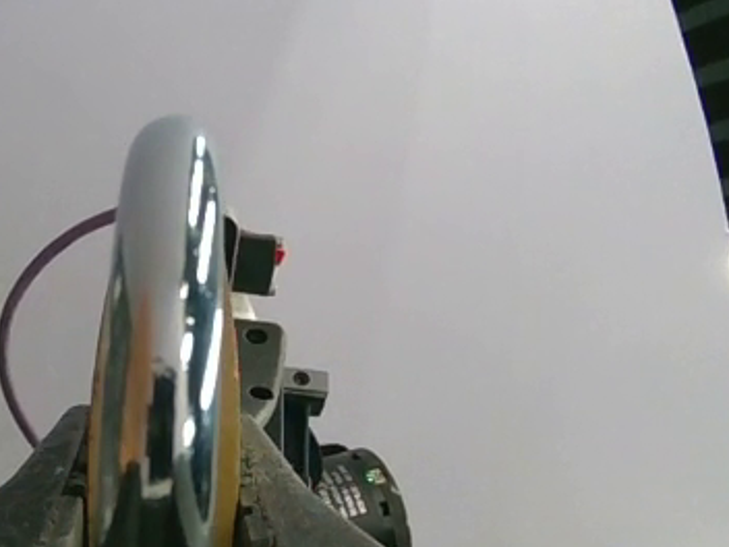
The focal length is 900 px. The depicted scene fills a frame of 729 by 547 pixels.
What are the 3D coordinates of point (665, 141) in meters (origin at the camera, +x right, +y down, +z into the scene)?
(0.263, -0.117, 0.882)

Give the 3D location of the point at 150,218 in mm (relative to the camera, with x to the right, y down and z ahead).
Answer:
(-26, -7, 107)

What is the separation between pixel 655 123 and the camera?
0.878 m

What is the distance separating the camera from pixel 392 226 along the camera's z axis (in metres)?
0.811

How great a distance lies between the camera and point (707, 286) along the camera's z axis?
2.979 feet

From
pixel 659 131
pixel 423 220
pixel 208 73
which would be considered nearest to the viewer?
pixel 208 73

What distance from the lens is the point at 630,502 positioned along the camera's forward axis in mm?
904

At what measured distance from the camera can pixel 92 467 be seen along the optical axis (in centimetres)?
10.0

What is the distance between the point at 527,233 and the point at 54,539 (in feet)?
2.580

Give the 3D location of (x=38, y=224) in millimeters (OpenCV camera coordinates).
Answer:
(-274, -42, 724)

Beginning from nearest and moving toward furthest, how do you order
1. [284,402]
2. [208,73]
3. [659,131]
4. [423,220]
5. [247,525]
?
1. [247,525]
2. [284,402]
3. [208,73]
4. [423,220]
5. [659,131]

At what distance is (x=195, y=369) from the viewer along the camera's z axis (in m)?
0.101

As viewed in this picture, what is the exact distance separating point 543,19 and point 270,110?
0.842ft

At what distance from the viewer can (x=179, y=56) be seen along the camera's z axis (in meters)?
0.758

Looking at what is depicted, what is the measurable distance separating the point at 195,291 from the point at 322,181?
0.692 m

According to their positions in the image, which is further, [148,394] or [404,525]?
[404,525]

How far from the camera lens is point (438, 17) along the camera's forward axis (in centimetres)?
81.9

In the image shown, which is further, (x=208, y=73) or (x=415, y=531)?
(x=415, y=531)

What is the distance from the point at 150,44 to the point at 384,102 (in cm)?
20.8

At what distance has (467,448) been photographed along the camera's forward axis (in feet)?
2.779

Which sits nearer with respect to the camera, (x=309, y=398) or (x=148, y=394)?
(x=148, y=394)

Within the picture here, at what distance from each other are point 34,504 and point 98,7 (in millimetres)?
720

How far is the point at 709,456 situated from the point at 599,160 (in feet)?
1.006
